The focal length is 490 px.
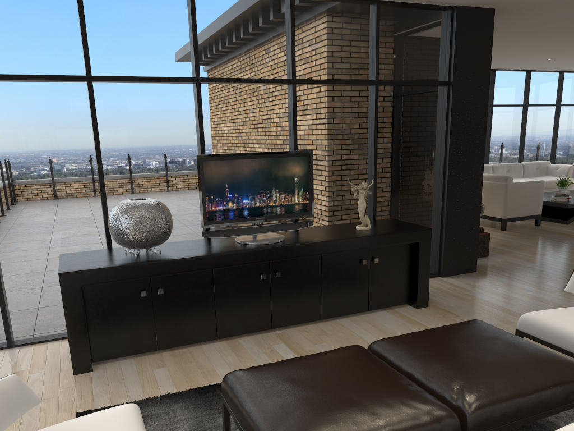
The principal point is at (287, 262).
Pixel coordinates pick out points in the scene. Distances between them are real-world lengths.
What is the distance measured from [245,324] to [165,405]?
3.66ft

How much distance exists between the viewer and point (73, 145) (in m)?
3.83

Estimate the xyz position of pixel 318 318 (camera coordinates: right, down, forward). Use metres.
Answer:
(0.27, 0.47, 4.23)

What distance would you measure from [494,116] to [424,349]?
9.30 m

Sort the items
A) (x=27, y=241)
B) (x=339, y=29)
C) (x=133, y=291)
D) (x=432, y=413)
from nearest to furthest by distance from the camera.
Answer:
1. (x=432, y=413)
2. (x=133, y=291)
3. (x=27, y=241)
4. (x=339, y=29)

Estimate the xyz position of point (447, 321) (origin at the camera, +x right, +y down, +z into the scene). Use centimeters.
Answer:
(137, 50, 422)

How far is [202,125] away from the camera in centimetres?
413

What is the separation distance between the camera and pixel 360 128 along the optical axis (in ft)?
15.7

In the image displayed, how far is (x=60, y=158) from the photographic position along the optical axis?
12.5 feet

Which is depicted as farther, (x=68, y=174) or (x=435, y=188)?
(x=435, y=188)

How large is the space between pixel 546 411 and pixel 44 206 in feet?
11.9

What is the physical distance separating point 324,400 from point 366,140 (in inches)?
130

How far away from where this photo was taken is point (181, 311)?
3739 mm

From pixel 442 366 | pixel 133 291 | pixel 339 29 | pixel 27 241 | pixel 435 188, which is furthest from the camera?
pixel 435 188

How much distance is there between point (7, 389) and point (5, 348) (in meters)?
2.25

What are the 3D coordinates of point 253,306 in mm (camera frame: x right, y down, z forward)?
(-267, 345, 3964)

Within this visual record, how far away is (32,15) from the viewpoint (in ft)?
11.6

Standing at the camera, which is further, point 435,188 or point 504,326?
point 435,188

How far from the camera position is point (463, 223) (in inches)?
213

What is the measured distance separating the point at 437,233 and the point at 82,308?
3.72 meters

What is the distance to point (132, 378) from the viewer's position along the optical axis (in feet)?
11.1

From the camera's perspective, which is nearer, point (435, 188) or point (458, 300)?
point (458, 300)

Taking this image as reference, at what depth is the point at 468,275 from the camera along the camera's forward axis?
5.51m
